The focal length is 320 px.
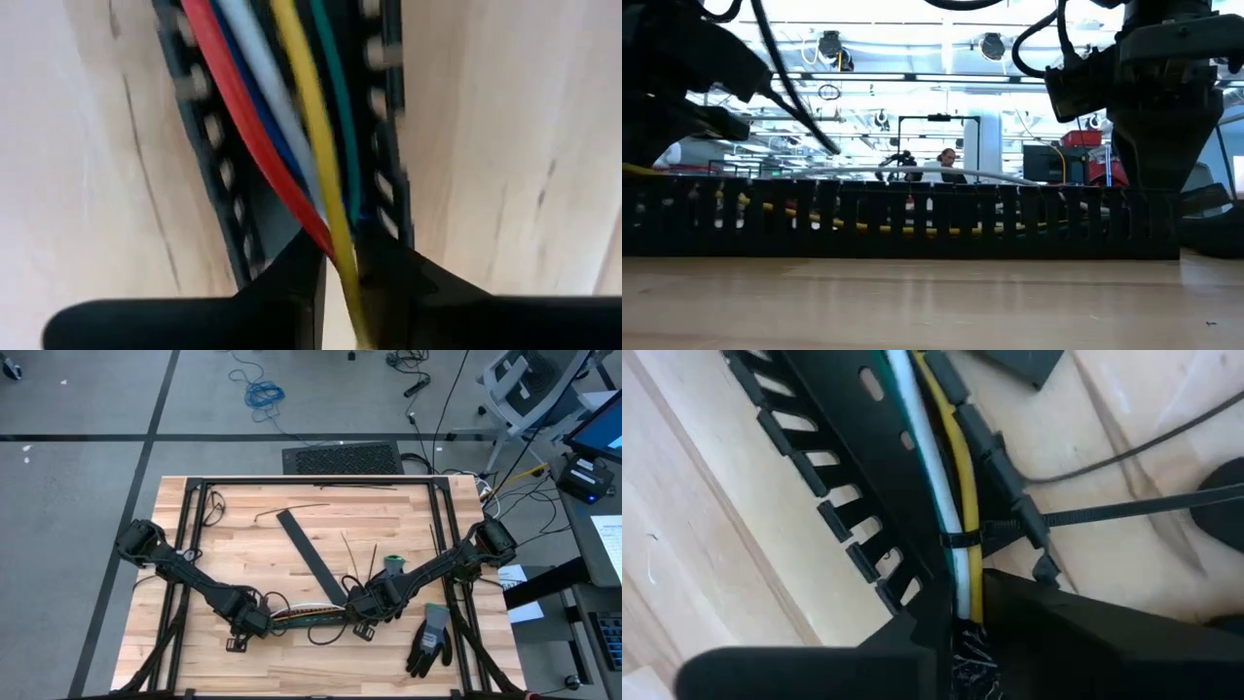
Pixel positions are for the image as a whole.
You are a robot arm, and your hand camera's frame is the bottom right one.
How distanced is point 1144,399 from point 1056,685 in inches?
4.04

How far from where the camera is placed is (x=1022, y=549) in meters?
0.125

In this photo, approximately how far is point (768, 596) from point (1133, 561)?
161 mm

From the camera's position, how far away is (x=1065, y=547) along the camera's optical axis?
122mm

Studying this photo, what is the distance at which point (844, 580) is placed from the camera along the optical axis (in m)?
0.141

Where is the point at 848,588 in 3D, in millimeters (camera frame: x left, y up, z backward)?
(39, -28, -142)

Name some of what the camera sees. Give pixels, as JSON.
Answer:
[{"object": "yellow cable", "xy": [967, 476]}]

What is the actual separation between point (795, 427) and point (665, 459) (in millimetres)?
72

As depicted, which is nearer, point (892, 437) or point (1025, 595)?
point (1025, 595)

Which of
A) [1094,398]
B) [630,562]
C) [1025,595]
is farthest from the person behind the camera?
[630,562]

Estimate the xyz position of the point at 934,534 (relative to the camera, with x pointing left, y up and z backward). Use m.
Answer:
(0.000, -0.003, -0.128)

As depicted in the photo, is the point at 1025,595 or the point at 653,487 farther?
the point at 653,487

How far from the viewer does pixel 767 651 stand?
0.036 meters

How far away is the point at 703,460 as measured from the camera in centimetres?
13.9

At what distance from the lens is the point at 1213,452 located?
0.351 feet

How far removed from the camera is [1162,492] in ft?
0.369

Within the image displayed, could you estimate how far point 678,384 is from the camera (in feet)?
0.434

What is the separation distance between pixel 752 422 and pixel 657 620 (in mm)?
122
